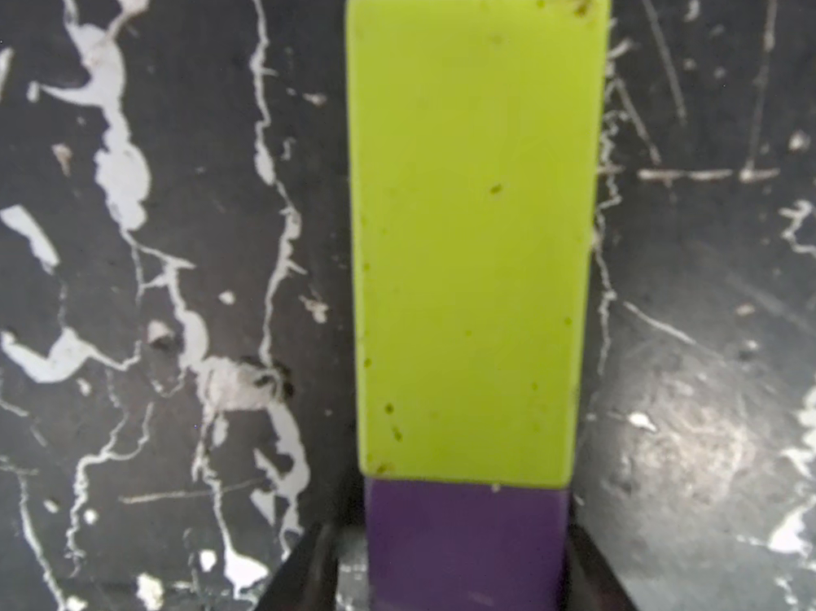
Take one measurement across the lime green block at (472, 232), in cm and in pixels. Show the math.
Actual size ≈ 2.9 cm
Edges: (353, 226), (590, 239)
Size in pixels = √((590 - 353)² + (239 - 226)²) = 237 px
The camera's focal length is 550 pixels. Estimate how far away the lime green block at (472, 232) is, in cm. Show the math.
Depth = focal length × actual size / size in pixels = 550 × 2.9 / 237 = 6.7 cm
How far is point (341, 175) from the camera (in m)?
0.082
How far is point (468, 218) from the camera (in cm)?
6.7
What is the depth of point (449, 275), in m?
0.069
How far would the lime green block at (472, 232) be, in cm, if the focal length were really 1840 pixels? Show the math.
Depth = focal length × actual size / size in pixels = 1840 × 2.9 / 237 = 22.5 cm
